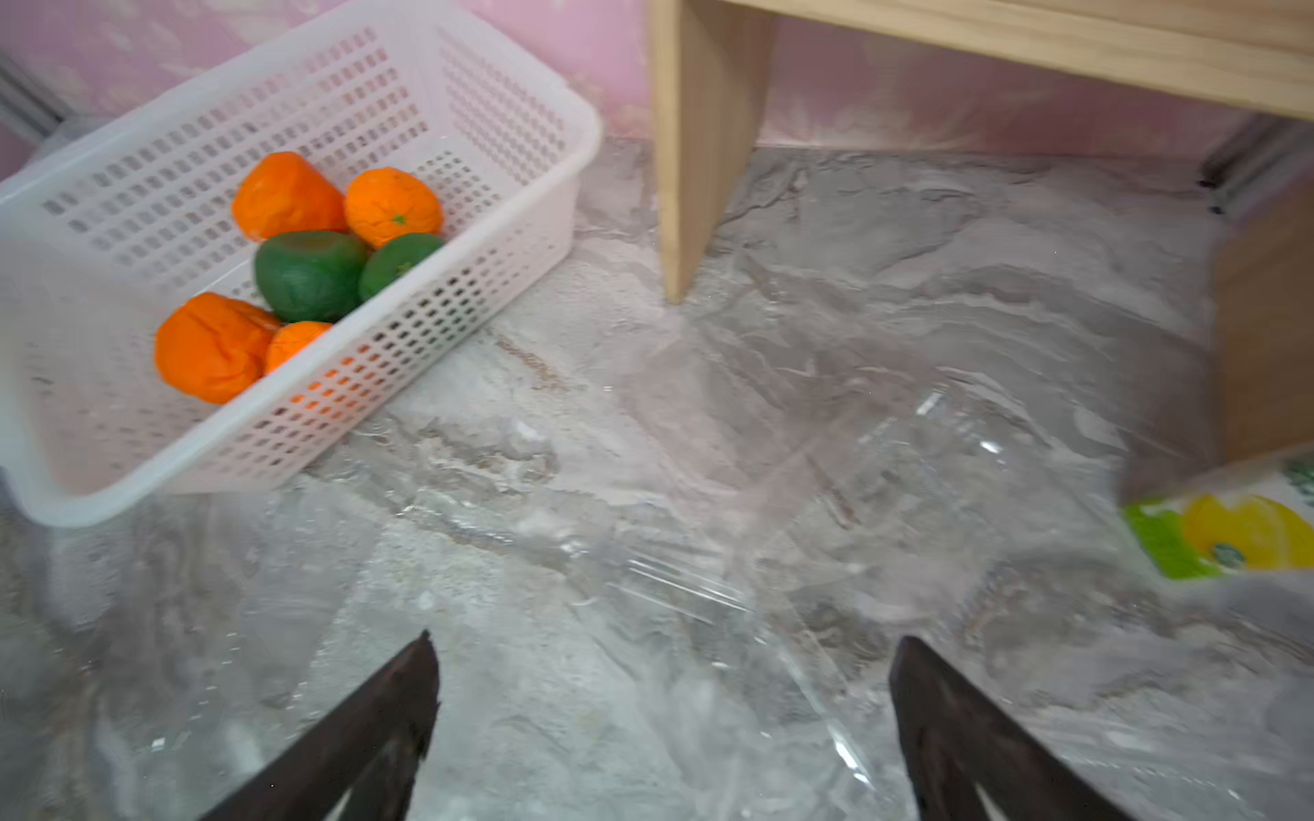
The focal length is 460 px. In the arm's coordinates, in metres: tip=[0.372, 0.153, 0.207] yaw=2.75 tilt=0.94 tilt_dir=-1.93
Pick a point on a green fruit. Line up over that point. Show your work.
Green fruit: at (308, 263)
Spot straight below the gripper: (672, 662)
Gap right in the image ≈ -0.238 m
Gap up in the image ≈ 0.215 m
Image right, in the arm's axes = (cos(yaw), sin(yaw)) = (cos(2.75), sin(2.75)) = (-0.924, 0.382)
Image up, in the arm's axes = (-sin(yaw), cos(yaw)) = (-0.382, -0.924)
Move = gap right × image right + gap up × image up = -0.238 × (-0.924, 0.382) + 0.215 × (-0.382, -0.924) = (0.138, -0.290) m
Goal = tip + move = (0.372, 0.153) + (0.138, -0.290) = (0.510, -0.137) m
Distance to move = √(0.138² + (-0.290)²) = 0.321 m
Lined up to begin with (within 0.02 m)? 0.321 ≥ 0.02, so no
